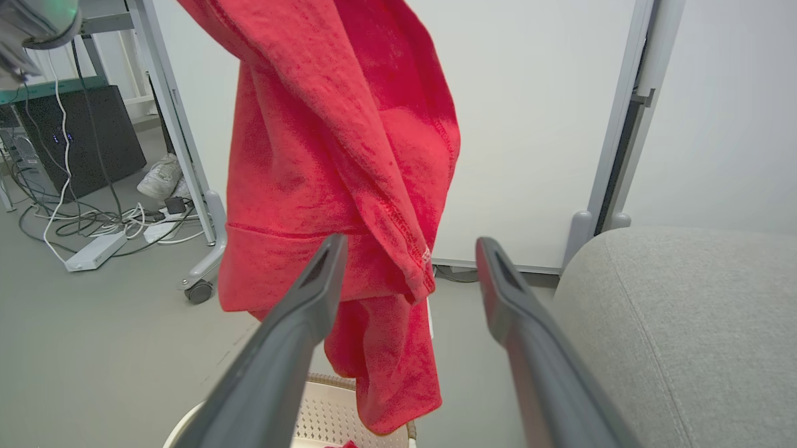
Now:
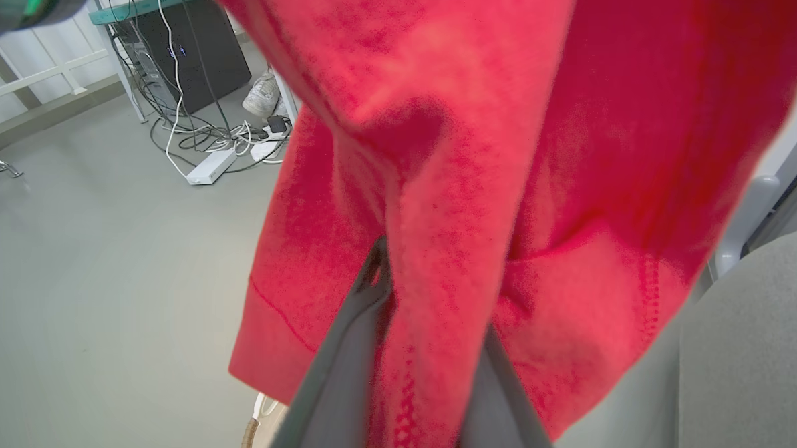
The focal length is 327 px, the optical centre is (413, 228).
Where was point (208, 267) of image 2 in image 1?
[90, 355]
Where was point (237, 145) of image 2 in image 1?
[128, 229]
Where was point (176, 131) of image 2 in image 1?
[55, 218]
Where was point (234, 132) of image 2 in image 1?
[125, 215]
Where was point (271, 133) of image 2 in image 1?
[168, 215]
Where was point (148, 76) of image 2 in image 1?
[24, 161]
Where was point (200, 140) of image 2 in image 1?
[82, 226]
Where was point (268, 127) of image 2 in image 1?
[165, 209]
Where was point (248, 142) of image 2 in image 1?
[142, 224]
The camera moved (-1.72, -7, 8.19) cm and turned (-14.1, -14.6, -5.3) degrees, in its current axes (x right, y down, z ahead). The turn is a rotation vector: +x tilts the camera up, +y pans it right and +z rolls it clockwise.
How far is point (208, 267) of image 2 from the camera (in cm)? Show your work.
In image 1: (90, 355)
Lens distortion: too large to triangulate
Depth ~ 81.8 cm
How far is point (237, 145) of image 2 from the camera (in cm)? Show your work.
In image 1: (128, 229)
Lens distortion: too large to triangulate
Depth ~ 128.7 cm
